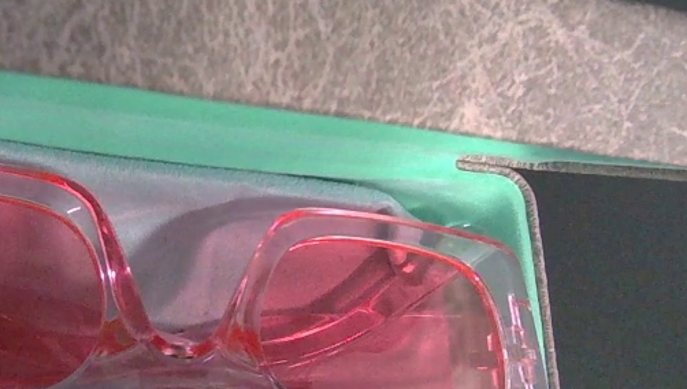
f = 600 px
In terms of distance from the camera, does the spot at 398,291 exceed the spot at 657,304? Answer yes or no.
no
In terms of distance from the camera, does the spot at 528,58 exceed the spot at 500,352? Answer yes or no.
no
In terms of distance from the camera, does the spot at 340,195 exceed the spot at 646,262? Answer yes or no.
no
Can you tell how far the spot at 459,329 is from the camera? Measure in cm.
approximately 10.5 centimeters
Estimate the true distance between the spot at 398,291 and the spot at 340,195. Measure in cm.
approximately 1.9 centimeters
